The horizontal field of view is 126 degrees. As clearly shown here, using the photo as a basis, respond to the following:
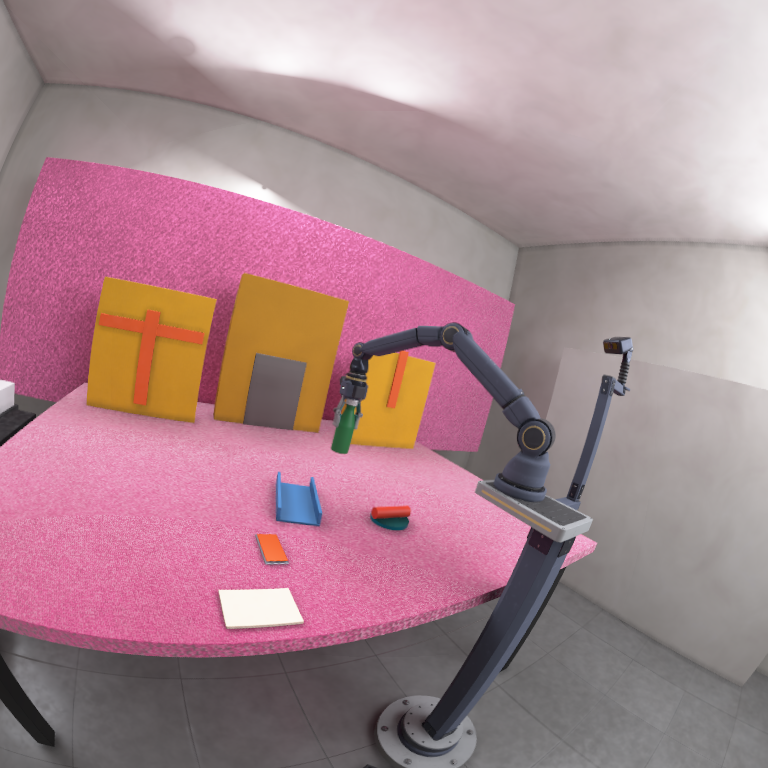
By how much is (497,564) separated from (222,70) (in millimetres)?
2596

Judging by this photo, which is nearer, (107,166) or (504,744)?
(504,744)

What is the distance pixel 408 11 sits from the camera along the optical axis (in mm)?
799

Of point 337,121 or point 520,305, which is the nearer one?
point 337,121

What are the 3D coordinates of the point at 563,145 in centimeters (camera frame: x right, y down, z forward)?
(98.2, -130.5, 141.3)

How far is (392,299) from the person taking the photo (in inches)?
85.76

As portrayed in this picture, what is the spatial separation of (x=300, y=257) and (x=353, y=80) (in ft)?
3.457

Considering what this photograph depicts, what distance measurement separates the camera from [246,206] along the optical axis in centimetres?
161.8

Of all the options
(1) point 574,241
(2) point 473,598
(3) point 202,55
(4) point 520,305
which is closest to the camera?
(2) point 473,598

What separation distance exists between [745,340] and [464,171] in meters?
2.219

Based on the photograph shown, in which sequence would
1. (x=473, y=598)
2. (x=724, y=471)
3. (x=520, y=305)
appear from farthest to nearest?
(x=520, y=305) → (x=724, y=471) → (x=473, y=598)

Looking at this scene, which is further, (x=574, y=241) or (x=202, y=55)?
(x=574, y=241)

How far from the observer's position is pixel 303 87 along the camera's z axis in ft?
4.631

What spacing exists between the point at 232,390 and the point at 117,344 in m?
0.584

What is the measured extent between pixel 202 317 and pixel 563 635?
2.421 m

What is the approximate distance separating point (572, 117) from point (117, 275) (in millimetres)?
2409

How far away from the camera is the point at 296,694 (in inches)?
34.23

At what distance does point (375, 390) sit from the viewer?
1.739 meters

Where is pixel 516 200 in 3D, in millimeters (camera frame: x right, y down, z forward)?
(996, -1379, 2235)

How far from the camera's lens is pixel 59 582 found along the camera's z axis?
1.107 ft

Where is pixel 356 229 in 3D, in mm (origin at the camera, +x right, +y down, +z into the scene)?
(-196, -1103, 2314)

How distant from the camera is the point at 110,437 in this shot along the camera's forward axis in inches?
37.03

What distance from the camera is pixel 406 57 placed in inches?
42.95
